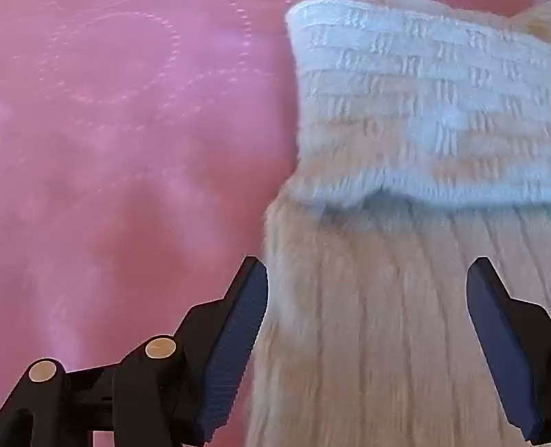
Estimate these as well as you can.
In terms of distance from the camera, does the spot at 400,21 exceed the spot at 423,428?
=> Yes.
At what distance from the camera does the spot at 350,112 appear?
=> 0.199 m.
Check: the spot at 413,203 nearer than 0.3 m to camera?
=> Yes.
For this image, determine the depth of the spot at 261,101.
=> 0.237 m.
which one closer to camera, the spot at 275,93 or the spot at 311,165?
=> The spot at 311,165.
